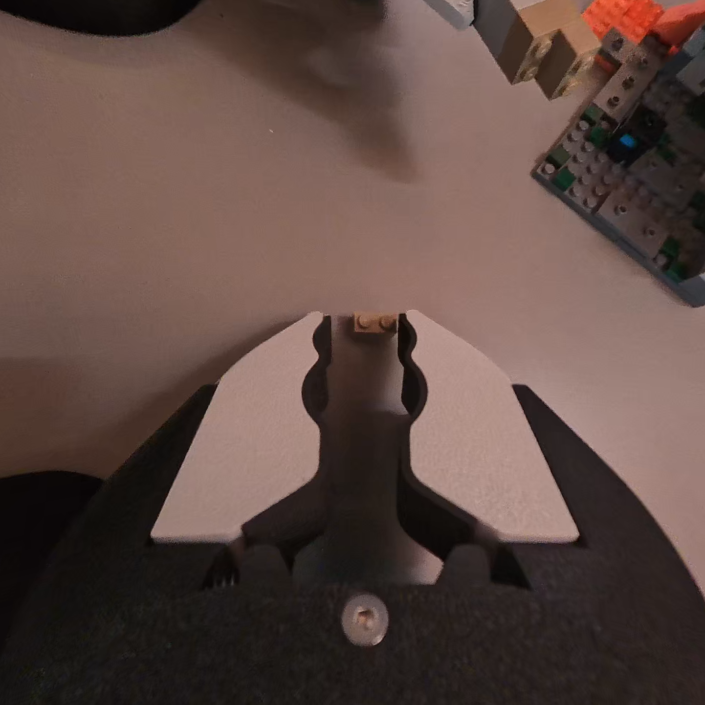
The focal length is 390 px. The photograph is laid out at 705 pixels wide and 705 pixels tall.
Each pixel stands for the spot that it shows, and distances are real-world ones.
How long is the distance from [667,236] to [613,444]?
0.097m

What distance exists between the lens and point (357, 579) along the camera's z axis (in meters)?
0.138

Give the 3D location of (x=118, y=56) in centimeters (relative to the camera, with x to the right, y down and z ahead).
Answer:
(-9.5, -12.1, 16.1)

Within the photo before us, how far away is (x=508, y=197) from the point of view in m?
0.172

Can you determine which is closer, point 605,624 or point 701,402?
point 605,624

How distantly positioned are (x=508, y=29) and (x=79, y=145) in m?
0.156

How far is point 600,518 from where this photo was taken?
64 mm

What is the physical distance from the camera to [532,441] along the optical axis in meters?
0.078

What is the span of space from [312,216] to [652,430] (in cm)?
16.6

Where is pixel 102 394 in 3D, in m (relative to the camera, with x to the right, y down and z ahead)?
(-0.085, 0.014, 0.139)

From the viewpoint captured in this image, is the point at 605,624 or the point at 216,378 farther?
the point at 216,378

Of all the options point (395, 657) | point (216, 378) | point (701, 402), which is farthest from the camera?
point (701, 402)

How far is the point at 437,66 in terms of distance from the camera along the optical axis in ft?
0.589

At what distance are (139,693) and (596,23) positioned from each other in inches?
11.49

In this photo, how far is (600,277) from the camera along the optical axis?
0.557ft

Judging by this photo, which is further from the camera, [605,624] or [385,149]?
[385,149]

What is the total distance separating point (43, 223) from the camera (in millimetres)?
146

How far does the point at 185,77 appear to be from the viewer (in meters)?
0.163

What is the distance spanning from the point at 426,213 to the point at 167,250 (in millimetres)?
104

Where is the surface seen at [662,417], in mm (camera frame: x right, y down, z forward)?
(130, 27, 161)

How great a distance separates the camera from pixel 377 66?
0.175 meters

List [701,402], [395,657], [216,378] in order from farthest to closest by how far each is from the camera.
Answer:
1. [701,402]
2. [216,378]
3. [395,657]

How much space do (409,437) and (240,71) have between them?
0.567 ft
